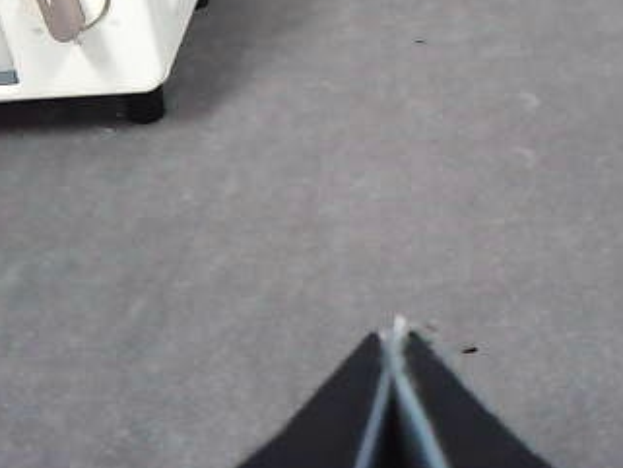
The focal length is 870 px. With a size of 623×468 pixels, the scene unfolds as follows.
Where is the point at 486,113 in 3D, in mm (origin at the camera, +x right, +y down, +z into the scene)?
(84, -58, 412)

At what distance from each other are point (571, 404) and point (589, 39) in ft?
0.866

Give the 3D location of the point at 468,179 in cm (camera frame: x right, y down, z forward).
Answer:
(6.7, -2.3, 36.8)

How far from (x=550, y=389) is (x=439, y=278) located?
0.063m

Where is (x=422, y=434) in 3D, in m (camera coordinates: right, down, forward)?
(0.012, 0.022, 0.098)

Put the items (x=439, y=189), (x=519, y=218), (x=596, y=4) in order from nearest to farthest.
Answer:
(x=519, y=218)
(x=439, y=189)
(x=596, y=4)

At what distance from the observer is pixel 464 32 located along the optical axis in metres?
0.488

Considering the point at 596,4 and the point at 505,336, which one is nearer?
the point at 505,336

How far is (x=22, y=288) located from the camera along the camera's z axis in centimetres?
34.0

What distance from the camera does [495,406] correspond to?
26.9cm

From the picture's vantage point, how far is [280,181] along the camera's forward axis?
1.255 ft

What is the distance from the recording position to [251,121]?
0.426m

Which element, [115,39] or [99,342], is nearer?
[99,342]

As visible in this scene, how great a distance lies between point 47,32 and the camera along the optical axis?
1.262ft

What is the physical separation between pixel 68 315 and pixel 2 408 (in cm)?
4.3

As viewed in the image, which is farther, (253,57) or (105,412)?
(253,57)

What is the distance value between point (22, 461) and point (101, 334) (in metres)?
0.053

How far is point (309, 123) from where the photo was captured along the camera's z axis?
0.419 metres

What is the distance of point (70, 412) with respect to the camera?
28.8 centimetres

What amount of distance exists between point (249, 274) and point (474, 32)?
233 millimetres

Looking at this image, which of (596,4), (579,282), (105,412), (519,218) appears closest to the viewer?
(105,412)

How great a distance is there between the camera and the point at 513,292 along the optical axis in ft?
1.017

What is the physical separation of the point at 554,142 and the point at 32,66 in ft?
0.767
